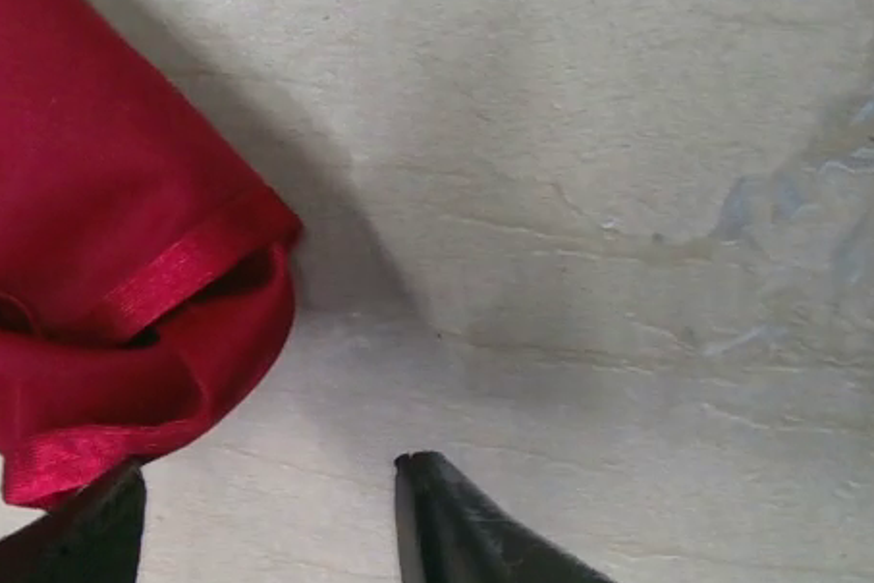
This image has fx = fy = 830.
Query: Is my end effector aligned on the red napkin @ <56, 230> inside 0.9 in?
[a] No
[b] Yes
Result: a
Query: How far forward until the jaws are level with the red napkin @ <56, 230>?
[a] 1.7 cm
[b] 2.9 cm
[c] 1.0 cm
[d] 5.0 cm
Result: b
